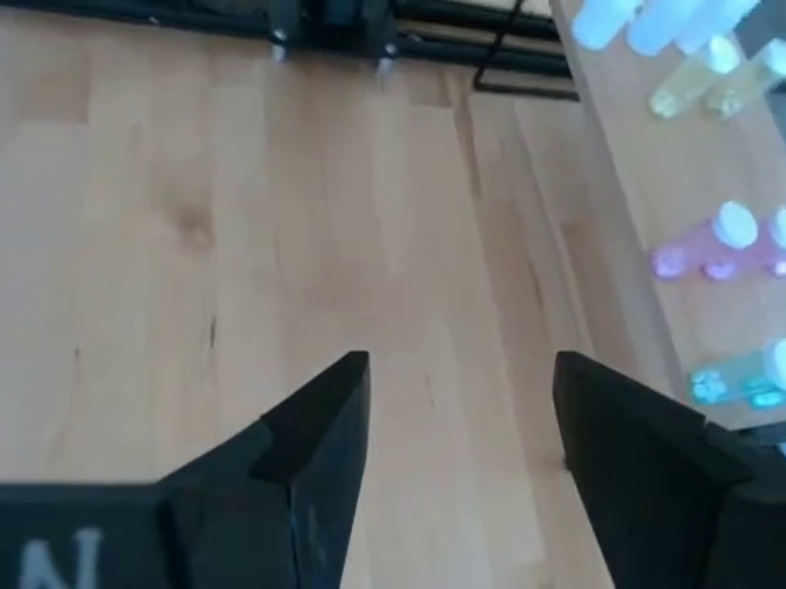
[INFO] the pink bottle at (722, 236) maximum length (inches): 2.6
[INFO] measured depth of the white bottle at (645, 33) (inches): 16.8
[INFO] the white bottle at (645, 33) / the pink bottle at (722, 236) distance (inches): 8.5
